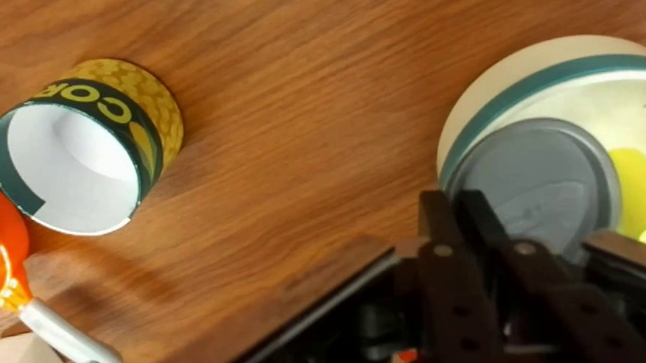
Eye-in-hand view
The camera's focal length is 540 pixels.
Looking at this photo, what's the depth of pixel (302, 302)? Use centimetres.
10.4cm.
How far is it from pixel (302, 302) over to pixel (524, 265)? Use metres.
0.048m.
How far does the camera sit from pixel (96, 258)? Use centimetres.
33.1cm.
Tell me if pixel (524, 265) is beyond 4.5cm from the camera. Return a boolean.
True
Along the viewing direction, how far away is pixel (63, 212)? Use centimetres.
25.6cm.
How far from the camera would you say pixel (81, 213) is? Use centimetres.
25.7cm.
